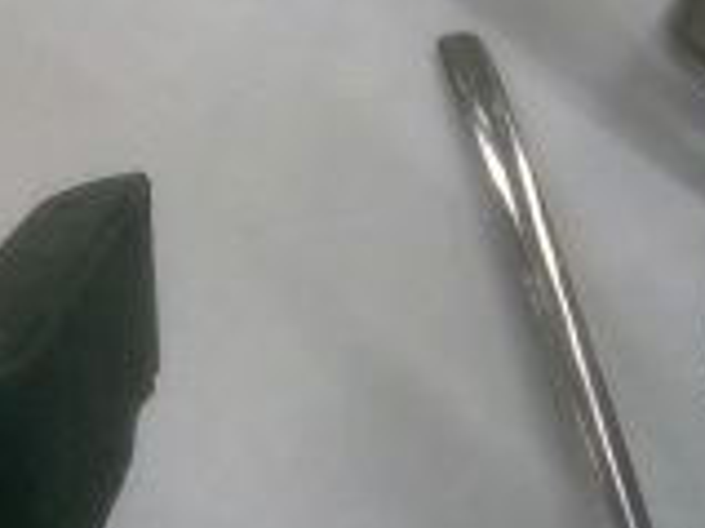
Tell me whether the spot at pixel (685,82) is closer to the camera than the spot at pixel (55,361).
No

Which one's nearer, the spot at pixel (108,255) or the spot at pixel (361,228)?
spot at pixel (108,255)

Quick check: how far is the spot at pixel (361,228) from the spot at pixel (538,161)? I need it in centimetres. Leave out the unit.
3.7

What is the depth value of the spot at pixel (254,459)? I need it in centimetres. Leave out the unit.
17.4

Range to the spot at pixel (481,37)? I need it in centimetres. Leave out the unit.
19.7

Taking depth into account, what's the distance between the spot at pixel (108,255) and the spot at pixel (254,459)? I need it in centimetres. Leave out the unit.
9.5

